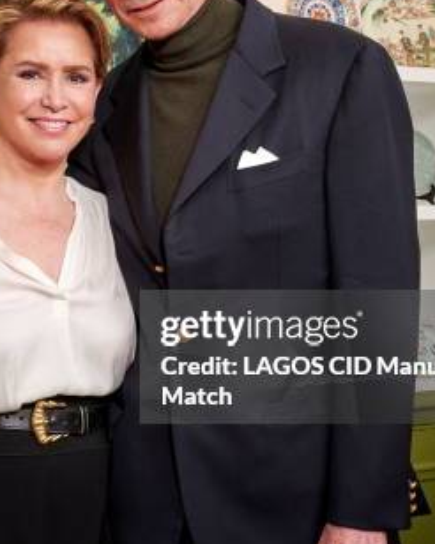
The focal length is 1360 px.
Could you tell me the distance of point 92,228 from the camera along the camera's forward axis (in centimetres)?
206

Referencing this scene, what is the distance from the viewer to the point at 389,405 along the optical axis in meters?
1.97

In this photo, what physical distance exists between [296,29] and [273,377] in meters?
0.53

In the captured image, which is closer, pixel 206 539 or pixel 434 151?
pixel 206 539

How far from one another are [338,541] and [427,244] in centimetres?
186

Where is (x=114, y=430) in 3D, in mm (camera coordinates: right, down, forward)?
(-153, 233, 2024)

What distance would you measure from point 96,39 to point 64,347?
459 millimetres

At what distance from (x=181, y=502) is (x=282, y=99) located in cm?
60

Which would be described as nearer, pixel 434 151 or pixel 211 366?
pixel 211 366

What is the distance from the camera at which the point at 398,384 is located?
6.48 feet

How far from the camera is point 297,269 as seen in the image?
1.99 meters

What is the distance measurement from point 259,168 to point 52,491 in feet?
1.79

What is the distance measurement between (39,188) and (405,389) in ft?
2.01

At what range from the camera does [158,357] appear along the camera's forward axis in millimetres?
2043

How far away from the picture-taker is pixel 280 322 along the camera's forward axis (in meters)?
2.00

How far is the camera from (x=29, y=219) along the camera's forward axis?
200cm

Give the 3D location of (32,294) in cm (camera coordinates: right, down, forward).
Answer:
(-26, 3, 193)

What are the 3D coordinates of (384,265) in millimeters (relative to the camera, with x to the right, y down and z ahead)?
(237, -9, 1952)

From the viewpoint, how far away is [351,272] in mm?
1951

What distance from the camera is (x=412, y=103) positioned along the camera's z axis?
3.70 metres
